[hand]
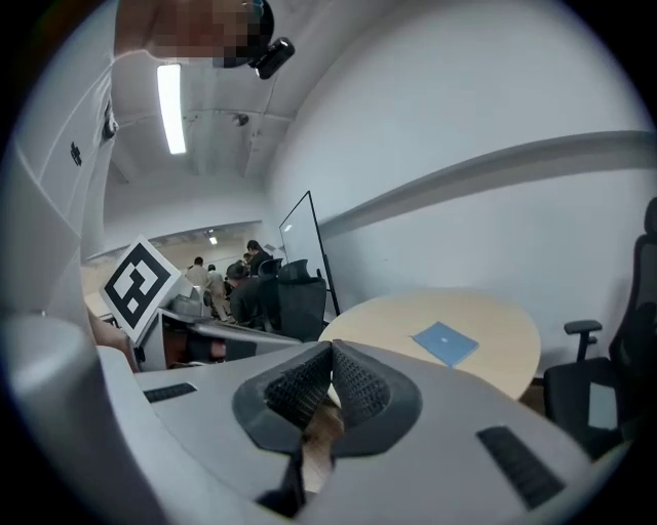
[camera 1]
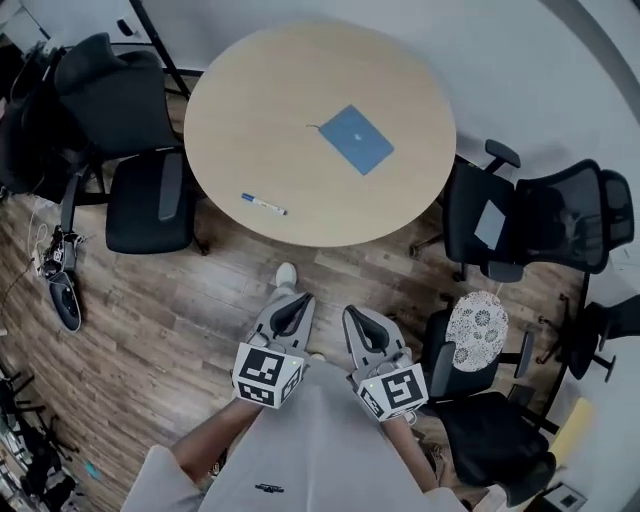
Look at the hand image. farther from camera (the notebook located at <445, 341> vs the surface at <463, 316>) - the surface at <463, 316>
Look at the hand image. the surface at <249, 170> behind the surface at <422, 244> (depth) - 1.74 m
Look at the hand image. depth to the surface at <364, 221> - 1.44 m
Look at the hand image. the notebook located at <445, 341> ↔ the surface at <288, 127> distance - 2.94 m
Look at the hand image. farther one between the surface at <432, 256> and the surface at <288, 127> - the surface at <288, 127>
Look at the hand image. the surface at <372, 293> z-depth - 1.62 m
